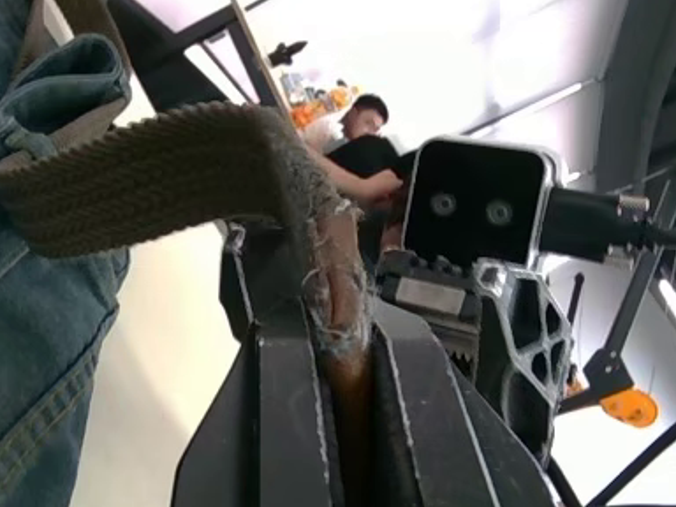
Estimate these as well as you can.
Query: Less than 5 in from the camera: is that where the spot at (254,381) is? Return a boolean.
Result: True
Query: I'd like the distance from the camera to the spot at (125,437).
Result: About 29.9 cm
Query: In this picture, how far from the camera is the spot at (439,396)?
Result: About 7.2 cm
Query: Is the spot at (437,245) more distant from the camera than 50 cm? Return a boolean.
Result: False
